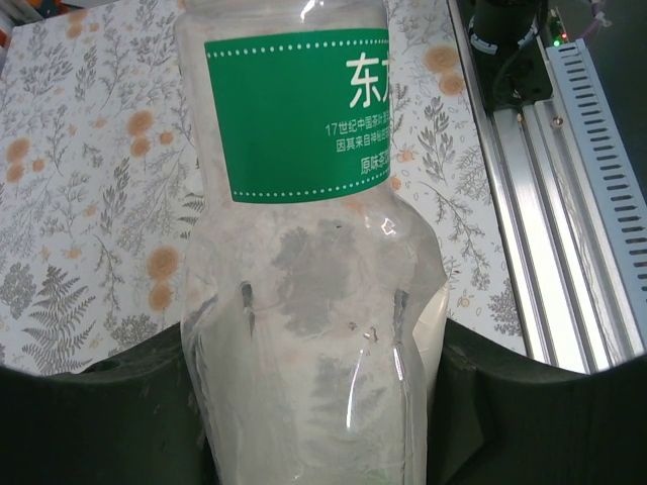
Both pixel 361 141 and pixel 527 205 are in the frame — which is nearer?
pixel 361 141

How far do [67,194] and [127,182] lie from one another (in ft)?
0.307

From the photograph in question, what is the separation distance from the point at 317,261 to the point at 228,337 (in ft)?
0.078

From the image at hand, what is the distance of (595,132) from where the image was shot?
402mm

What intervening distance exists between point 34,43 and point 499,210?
0.769m

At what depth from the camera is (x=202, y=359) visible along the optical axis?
82mm

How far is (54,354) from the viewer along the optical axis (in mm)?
455

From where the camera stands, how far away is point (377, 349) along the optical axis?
0.078m

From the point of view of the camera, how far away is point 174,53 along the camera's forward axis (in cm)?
57.5

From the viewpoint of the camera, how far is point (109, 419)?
0.175 feet

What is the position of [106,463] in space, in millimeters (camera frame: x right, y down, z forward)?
(-28, 29, 52)

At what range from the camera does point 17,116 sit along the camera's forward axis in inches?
23.88

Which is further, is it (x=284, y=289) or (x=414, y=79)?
(x=414, y=79)

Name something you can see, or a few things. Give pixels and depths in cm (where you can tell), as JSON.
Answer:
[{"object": "aluminium rail", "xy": [546, 202], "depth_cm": 39.1}, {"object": "clear bottle", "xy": [303, 253]}]

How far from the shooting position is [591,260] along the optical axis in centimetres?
36.5

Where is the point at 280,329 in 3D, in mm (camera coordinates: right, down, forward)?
(-7, 17, 76)

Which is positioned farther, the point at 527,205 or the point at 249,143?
the point at 527,205

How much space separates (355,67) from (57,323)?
0.529 m
